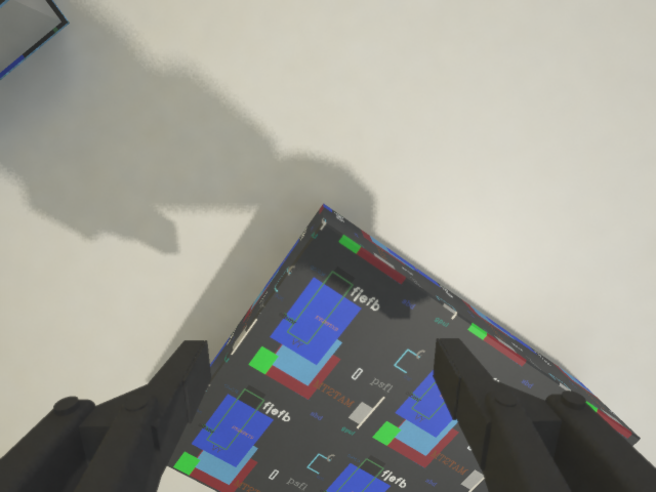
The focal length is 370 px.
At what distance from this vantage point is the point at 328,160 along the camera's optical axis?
0.517 feet

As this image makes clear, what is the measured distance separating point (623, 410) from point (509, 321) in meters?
0.083

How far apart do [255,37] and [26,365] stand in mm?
188

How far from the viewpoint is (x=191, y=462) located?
15.3 cm

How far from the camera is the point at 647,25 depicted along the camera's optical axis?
0.145 m

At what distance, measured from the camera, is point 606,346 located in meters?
0.183

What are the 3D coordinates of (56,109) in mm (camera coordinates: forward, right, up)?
(151, -110, 55)

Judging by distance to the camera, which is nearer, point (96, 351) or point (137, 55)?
point (137, 55)

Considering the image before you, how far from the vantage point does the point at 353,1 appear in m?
0.142

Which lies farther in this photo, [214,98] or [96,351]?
[96,351]

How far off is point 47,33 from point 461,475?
241mm

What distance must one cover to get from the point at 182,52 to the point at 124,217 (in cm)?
7.3

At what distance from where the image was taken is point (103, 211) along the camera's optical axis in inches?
6.41

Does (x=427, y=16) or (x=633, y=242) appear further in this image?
(x=633, y=242)

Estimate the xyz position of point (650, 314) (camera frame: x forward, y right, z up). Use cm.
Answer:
(17.8, 15.4, -3.3)

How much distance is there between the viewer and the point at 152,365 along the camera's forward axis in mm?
184

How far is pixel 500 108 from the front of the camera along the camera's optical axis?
15.3 cm
